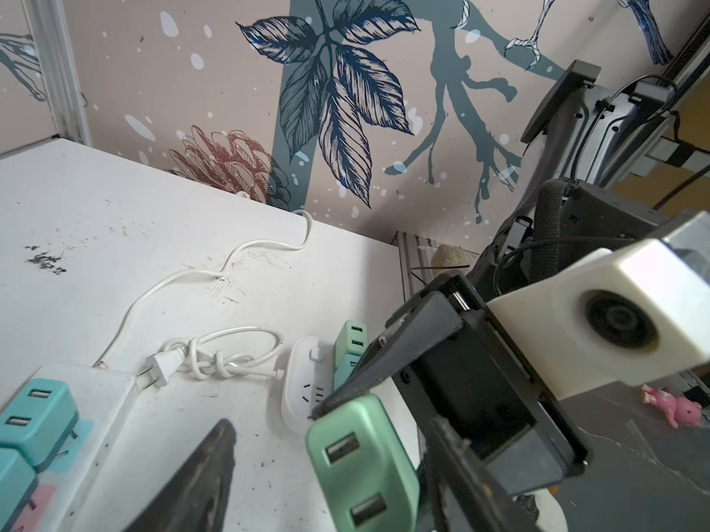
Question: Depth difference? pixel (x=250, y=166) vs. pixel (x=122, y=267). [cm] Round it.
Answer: 24 cm

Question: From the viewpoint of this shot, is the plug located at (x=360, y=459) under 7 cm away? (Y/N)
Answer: N

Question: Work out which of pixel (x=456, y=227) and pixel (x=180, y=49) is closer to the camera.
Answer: pixel (x=180, y=49)

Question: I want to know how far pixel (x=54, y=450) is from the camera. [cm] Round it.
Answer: 20 cm

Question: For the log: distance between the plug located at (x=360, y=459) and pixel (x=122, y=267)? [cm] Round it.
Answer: 42 cm

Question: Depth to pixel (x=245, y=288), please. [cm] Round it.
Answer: 42 cm

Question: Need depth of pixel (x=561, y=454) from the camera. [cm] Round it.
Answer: 13 cm

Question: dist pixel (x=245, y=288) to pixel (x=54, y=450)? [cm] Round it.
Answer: 25 cm

